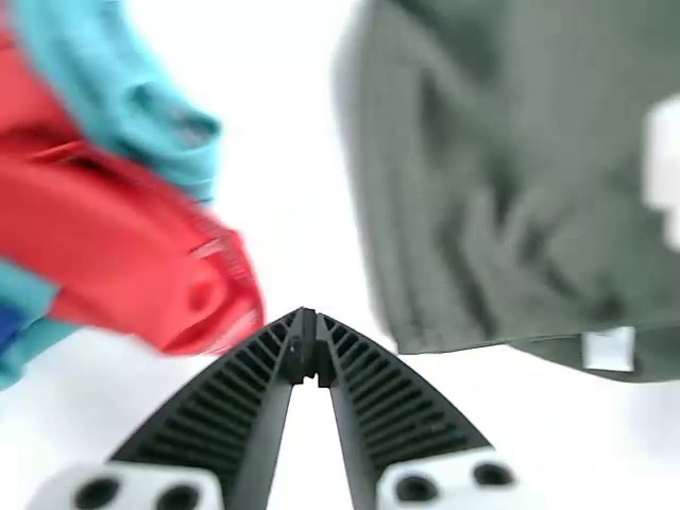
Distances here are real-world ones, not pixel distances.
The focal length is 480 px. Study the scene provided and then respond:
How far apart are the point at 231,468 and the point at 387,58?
147 millimetres

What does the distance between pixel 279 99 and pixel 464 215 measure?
0.276 ft

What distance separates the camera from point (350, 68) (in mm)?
177

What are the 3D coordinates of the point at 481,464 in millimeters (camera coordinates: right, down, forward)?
(24, 34, 76)

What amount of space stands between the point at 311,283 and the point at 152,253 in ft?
0.21

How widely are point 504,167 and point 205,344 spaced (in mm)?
130

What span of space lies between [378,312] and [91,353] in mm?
127

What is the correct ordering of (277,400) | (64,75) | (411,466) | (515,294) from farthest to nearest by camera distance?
1. (515,294)
2. (64,75)
3. (277,400)
4. (411,466)

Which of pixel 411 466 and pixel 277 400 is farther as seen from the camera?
pixel 277 400

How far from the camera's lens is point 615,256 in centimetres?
19.3

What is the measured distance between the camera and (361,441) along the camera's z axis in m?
0.09

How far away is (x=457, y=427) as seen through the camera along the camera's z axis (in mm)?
87

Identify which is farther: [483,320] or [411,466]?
[483,320]

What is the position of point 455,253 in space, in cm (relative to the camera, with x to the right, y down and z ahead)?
(5.1, 0.2, 19.5)

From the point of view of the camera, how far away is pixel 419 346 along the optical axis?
20.7 cm

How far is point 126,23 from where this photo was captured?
0.560 ft

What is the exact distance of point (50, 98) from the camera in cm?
15.7

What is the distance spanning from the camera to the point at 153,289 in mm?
168

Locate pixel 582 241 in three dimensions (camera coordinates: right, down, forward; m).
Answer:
(0.100, -0.003, 0.192)

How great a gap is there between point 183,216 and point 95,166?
0.106ft

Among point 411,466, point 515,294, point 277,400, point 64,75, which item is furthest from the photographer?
point 515,294

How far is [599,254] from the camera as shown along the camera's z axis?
193 millimetres
